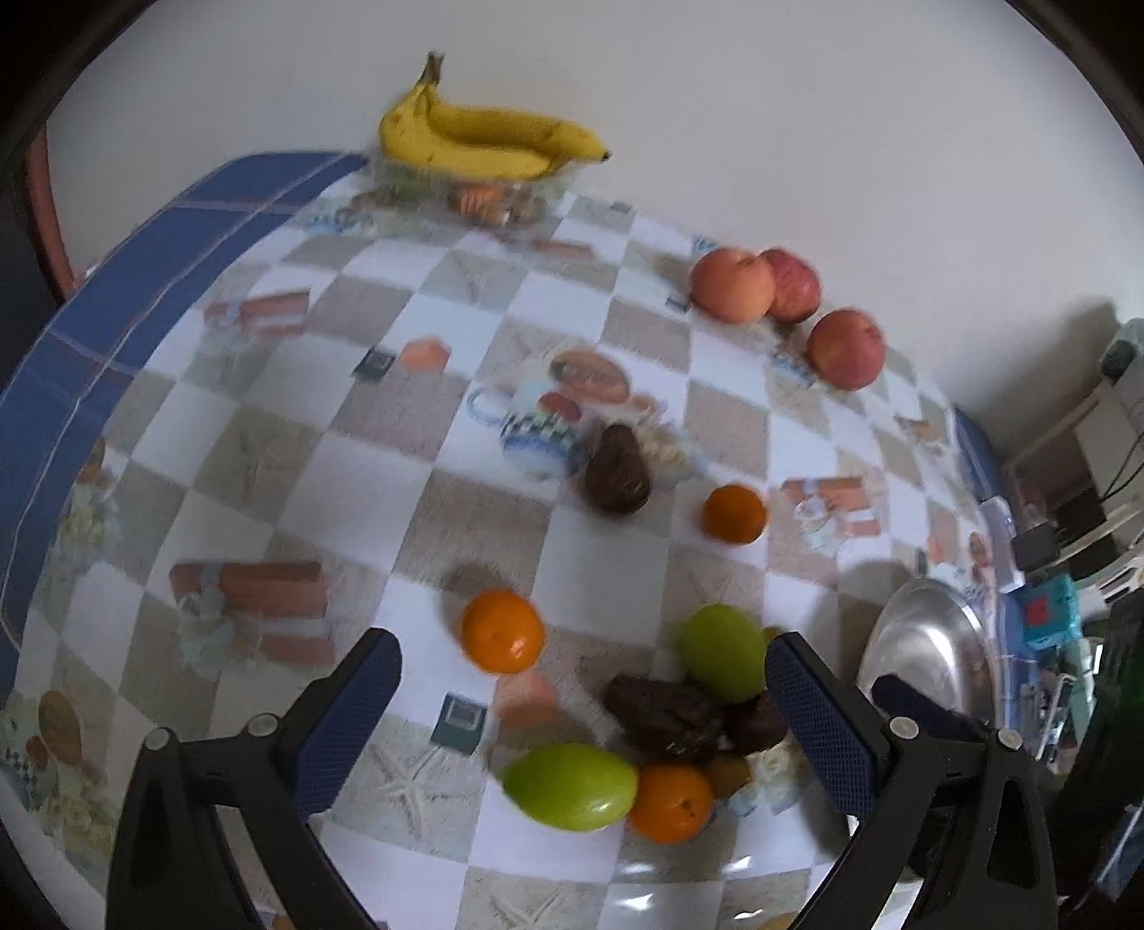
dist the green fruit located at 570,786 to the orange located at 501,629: 6.8 cm
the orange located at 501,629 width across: 3.6 cm
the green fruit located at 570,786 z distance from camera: 14.1 cm
